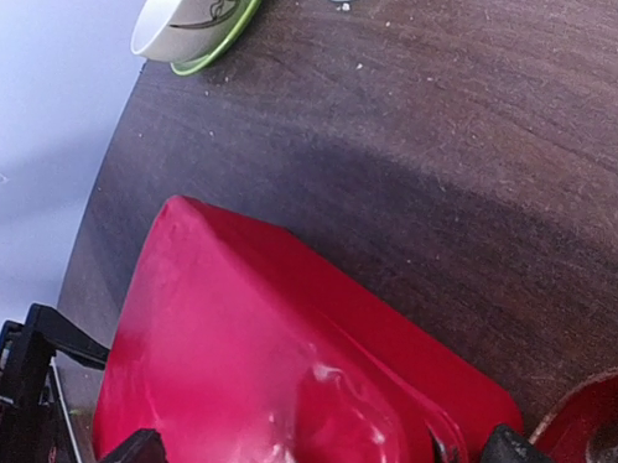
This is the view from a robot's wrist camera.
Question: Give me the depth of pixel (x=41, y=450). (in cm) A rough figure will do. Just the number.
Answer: 23

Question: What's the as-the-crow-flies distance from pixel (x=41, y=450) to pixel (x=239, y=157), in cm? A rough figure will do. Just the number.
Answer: 25

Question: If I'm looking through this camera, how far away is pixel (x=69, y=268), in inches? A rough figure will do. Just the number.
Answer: 21

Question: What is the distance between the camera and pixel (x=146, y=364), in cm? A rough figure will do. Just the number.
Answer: 17

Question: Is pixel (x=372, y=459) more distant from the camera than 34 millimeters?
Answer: Yes.

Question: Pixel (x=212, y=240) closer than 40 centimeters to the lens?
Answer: Yes.

